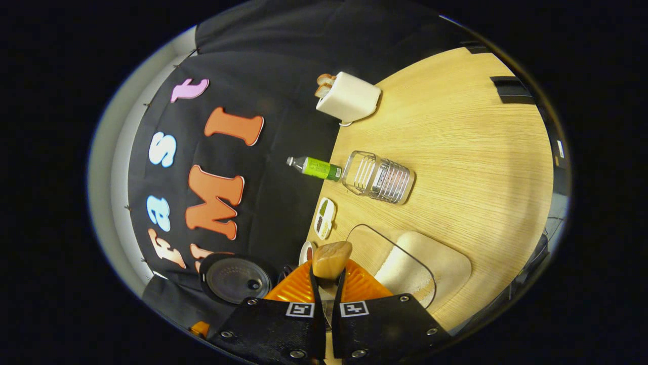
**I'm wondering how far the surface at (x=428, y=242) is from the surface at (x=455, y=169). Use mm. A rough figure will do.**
137

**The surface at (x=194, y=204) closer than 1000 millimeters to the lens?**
yes

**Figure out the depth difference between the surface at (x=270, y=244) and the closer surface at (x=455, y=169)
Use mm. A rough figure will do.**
610

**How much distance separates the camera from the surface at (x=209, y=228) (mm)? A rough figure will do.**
669

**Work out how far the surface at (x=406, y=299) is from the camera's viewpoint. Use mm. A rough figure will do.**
62

